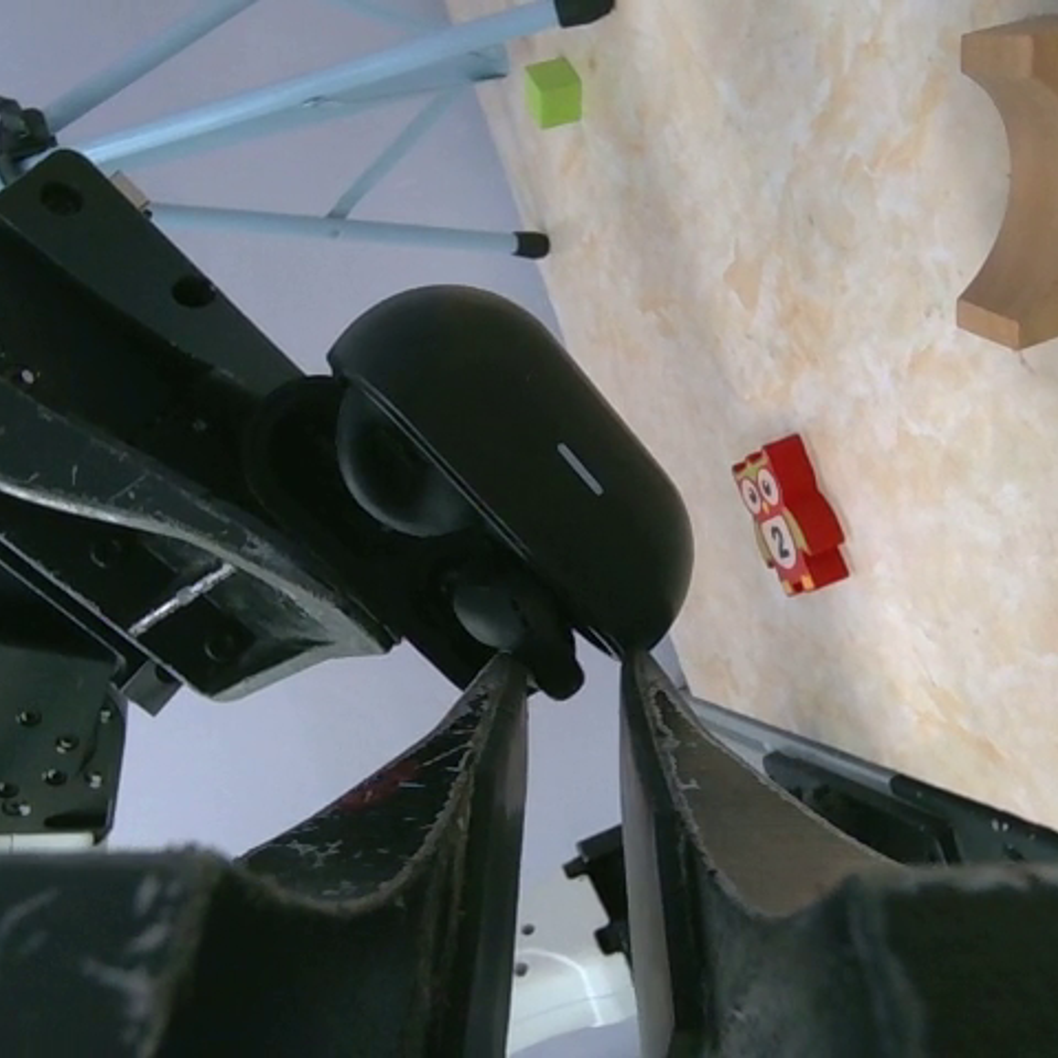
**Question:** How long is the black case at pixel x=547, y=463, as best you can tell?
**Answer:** 0.062 metres

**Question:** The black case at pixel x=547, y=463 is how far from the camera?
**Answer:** 0.134 metres

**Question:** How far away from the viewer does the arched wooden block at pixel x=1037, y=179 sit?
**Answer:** 0.243 metres

